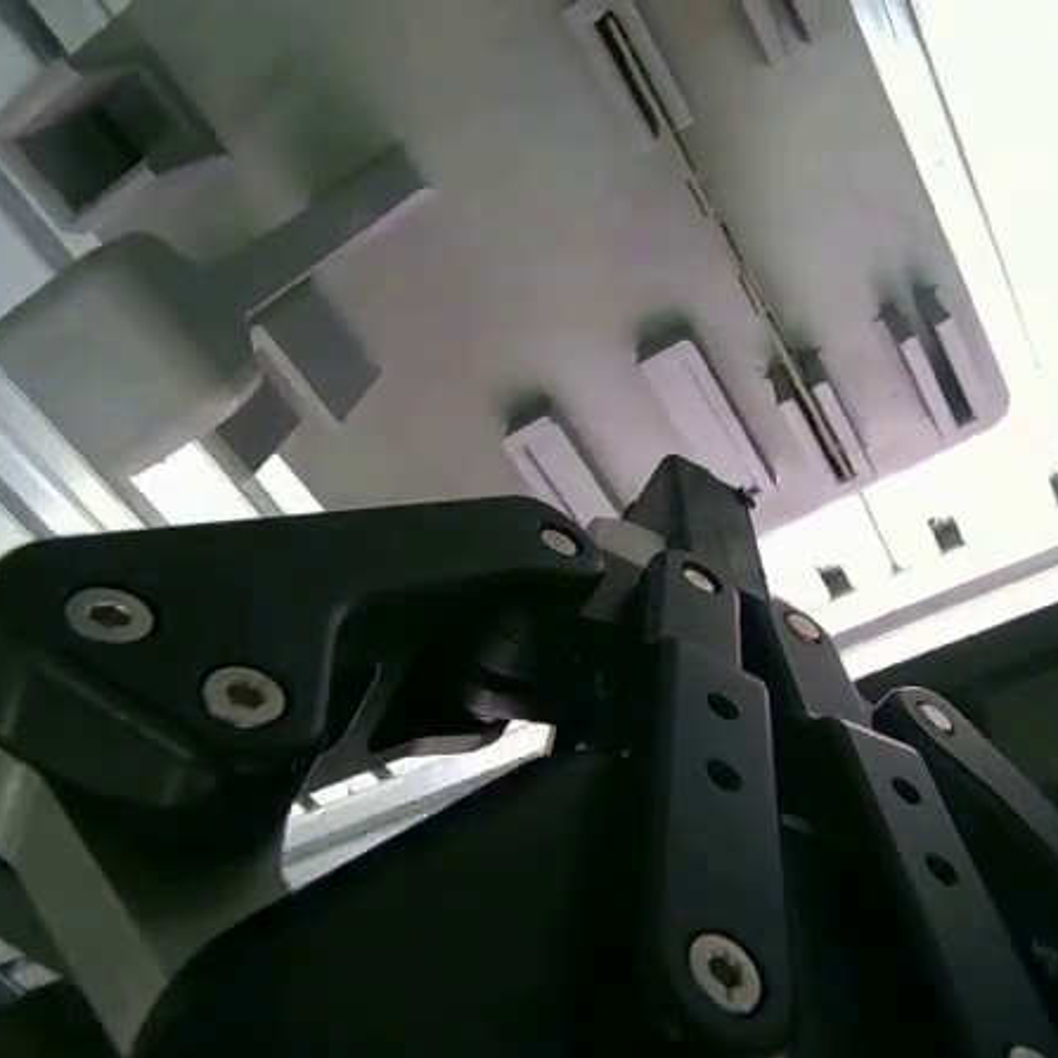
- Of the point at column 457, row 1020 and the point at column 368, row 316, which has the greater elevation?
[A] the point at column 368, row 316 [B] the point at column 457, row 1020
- B
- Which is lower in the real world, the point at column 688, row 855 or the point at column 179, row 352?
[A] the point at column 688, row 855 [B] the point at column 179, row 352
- B
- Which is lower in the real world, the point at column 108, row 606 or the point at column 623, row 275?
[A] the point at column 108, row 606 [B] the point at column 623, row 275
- B
